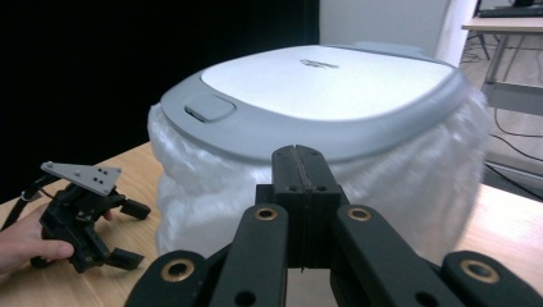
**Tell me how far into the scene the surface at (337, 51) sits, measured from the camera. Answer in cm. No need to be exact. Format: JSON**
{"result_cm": 26}

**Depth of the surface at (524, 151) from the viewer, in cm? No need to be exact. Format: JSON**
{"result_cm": 162}

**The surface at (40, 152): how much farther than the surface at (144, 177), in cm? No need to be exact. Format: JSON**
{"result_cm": 44}

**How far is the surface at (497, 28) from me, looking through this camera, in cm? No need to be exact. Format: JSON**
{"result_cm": 110}

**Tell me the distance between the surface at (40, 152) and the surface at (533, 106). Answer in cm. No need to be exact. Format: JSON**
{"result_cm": 227}

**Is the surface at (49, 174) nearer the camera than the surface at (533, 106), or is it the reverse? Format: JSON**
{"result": "surface at (49, 174)"}

